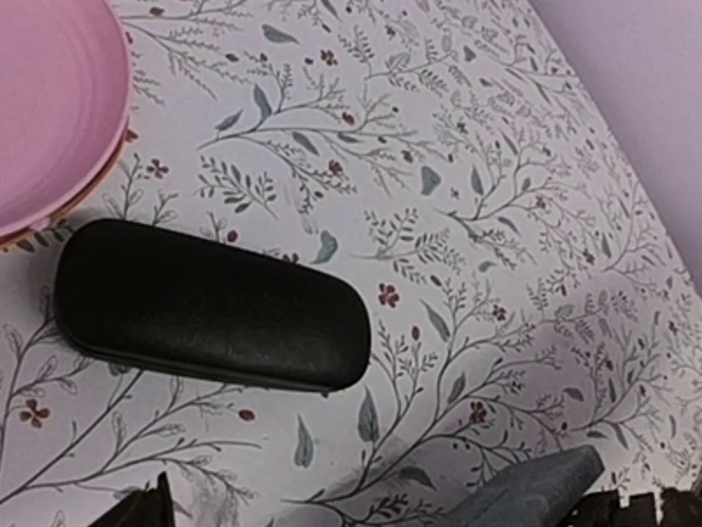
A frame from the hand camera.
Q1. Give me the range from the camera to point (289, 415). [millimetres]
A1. 295 mm.

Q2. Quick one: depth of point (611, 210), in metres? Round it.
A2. 0.64 m.

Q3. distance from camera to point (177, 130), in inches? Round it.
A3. 13 in.

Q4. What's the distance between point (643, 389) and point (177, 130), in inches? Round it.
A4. 18 in.

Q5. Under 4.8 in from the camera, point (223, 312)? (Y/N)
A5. N.

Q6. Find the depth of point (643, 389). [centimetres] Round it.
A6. 51 cm.

